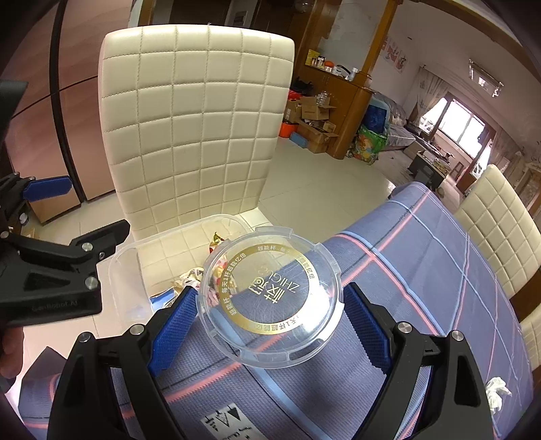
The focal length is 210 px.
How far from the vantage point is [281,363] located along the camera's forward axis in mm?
90

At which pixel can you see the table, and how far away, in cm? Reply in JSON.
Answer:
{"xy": [423, 271], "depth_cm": 21.2}

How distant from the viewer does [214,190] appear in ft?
1.62

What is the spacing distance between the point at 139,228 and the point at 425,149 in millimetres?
4872

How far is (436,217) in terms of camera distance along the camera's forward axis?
325 millimetres

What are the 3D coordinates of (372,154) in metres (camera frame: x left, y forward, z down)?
(-1.249, 2.214, -0.931)

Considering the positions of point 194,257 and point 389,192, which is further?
point 389,192

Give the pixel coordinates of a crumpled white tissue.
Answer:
(494, 391)

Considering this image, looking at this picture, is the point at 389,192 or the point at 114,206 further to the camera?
the point at 389,192

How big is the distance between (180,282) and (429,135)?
6.17m

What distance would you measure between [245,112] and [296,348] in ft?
1.39

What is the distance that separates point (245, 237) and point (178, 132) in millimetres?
314

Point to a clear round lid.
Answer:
(270, 298)

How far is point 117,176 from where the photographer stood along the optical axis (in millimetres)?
300

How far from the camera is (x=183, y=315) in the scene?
0.09 m

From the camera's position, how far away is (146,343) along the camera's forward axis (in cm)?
6.3

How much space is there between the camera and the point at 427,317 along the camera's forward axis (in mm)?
168

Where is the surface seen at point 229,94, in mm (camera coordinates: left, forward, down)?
(78, 335, -262)

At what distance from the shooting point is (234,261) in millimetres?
122

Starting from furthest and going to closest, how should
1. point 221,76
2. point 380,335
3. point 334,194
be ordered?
1. point 334,194
2. point 221,76
3. point 380,335
